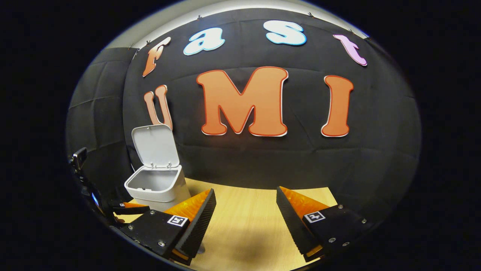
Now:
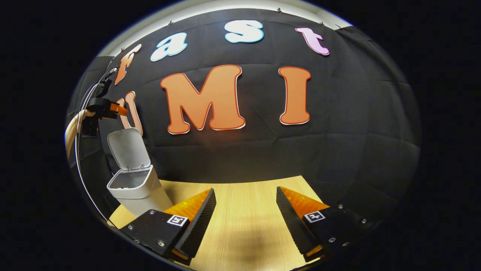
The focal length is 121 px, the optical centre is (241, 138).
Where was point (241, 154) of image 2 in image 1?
[276, 162]
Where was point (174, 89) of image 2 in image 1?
[212, 86]
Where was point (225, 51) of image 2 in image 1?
[268, 52]
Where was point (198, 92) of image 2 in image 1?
[240, 93]
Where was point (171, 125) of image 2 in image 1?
[205, 125]
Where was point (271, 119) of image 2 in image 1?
[312, 129]
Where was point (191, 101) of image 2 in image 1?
[231, 102]
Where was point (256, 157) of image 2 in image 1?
[291, 166]
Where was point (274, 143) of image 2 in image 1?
[311, 154]
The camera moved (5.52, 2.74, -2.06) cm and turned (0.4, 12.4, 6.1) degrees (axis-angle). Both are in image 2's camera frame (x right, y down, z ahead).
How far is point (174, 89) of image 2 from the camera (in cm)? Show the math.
Same point in image 1: (212, 86)
Lens distortion: too large to triangulate
Depth by eye ≈ 41.2 cm
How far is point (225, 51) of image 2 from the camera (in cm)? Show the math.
Same point in image 1: (268, 52)
Lens distortion: too large to triangulate
Depth by eye ≈ 36.6 cm
